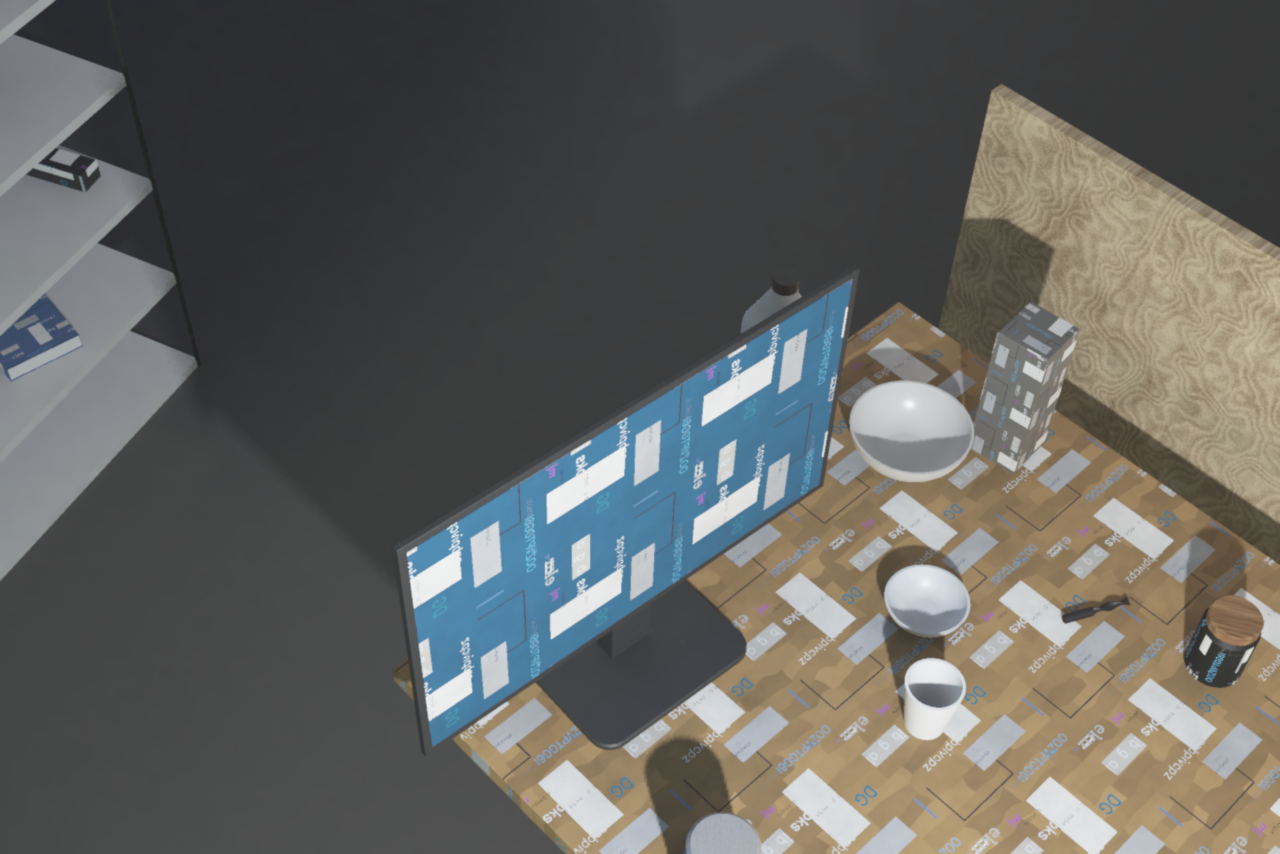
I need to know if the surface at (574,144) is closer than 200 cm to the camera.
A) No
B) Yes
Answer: A
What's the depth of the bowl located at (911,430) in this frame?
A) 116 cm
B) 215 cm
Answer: B
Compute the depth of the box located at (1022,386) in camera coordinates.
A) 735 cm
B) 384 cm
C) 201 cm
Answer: C
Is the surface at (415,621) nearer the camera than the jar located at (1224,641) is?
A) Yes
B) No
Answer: A
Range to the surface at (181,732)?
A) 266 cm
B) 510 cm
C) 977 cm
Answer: A
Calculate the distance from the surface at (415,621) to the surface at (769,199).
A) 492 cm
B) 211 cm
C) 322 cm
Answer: B
